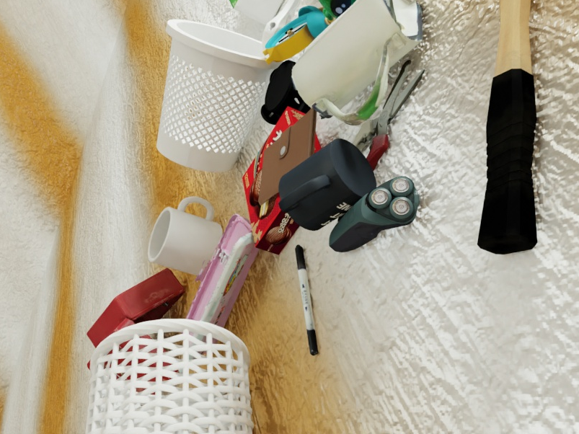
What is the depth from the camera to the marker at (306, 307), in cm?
75.5
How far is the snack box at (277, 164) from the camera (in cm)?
88.3
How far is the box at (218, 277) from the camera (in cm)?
91.1
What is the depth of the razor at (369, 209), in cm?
66.9
